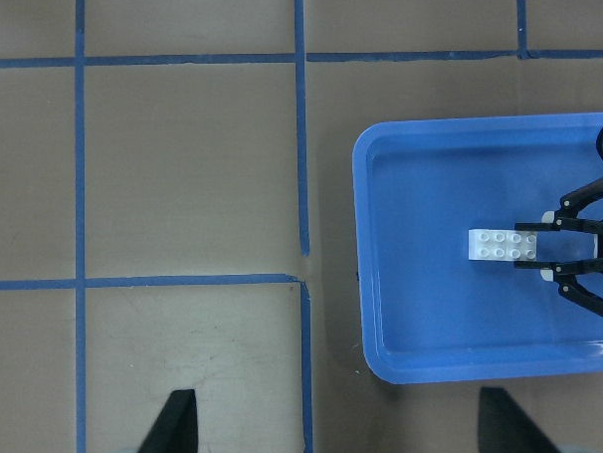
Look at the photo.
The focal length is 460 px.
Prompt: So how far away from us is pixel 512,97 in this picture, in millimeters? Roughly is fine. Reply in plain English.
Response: Roughly 504 millimetres from the viewpoint.

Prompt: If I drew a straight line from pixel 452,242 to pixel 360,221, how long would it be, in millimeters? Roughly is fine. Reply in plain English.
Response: Close to 110 millimetres.

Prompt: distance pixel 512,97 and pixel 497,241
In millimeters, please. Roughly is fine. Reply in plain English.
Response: approx 164 millimetres

